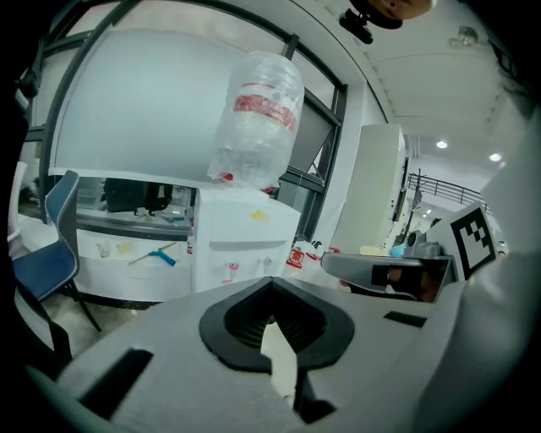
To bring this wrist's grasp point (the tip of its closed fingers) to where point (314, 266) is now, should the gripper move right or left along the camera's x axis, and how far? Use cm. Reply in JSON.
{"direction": "right", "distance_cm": 31.8}

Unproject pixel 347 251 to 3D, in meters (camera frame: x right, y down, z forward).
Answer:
(0.761, 0.362, 1.107)

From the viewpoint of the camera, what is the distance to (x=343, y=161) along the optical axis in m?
1.229

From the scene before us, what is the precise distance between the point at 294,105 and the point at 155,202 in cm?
140.9

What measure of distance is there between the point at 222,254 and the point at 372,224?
120.1 centimetres

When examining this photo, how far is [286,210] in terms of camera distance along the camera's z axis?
0.361 metres

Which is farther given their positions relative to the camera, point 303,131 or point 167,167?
point 303,131

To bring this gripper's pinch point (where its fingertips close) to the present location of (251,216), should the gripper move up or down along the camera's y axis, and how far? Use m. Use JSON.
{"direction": "up", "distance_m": 0.050}

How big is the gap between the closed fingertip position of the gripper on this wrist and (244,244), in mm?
260

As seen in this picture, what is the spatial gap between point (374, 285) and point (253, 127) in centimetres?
37.4

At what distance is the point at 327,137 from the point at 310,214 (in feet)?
3.147

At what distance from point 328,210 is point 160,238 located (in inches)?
61.51

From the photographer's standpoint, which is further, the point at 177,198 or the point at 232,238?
the point at 177,198

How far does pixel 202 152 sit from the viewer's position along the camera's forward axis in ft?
2.487

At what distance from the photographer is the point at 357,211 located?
3.514 ft

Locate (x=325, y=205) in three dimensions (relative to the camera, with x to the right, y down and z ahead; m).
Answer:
(0.637, -0.108, 1.381)

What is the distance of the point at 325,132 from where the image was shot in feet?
4.140

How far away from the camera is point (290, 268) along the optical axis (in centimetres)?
76.5

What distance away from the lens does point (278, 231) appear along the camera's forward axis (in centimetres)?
36.7

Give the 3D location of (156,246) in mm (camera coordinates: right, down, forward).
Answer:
(-720, 204, 644)

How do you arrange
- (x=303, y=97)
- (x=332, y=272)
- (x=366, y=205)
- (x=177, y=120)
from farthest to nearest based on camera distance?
(x=366, y=205) → (x=177, y=120) → (x=303, y=97) → (x=332, y=272)

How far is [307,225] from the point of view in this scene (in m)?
1.539

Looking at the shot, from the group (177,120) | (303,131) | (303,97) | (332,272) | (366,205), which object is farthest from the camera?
(303,131)

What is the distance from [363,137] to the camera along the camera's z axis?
40.33 inches

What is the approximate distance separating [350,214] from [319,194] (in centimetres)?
44.3

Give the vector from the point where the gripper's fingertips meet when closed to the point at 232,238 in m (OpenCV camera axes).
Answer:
(-0.098, 0.005, 0.185)

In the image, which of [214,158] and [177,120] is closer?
[214,158]
